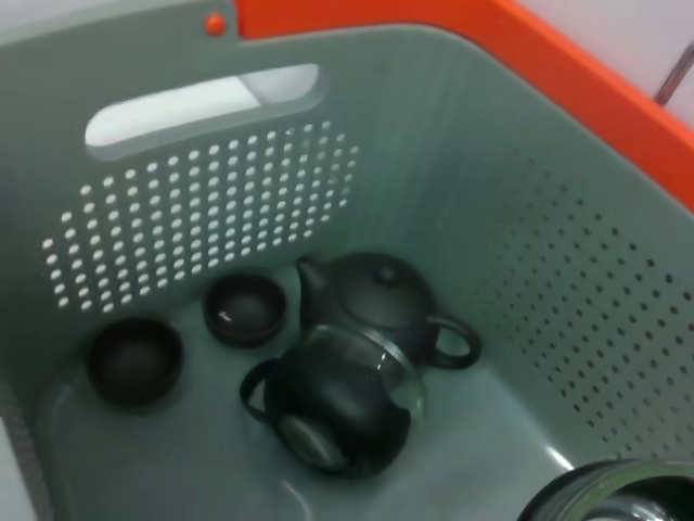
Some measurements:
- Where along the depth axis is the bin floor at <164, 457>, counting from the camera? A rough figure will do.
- Somewhere near 0.33 meters.
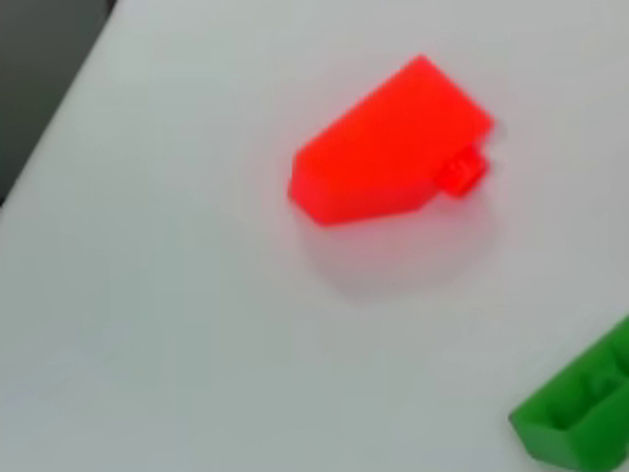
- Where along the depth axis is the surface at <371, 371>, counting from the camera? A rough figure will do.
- Somewhere near 0.24 meters.
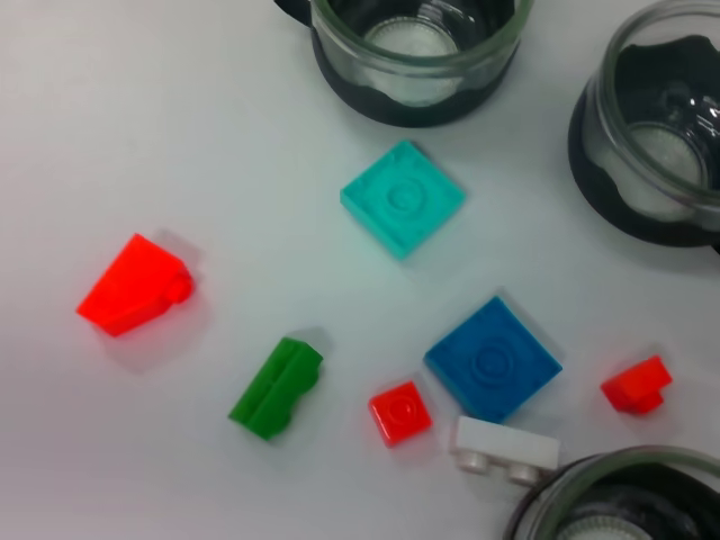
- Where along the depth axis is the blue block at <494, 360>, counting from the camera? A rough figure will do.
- Somewhere near 0.22 meters.
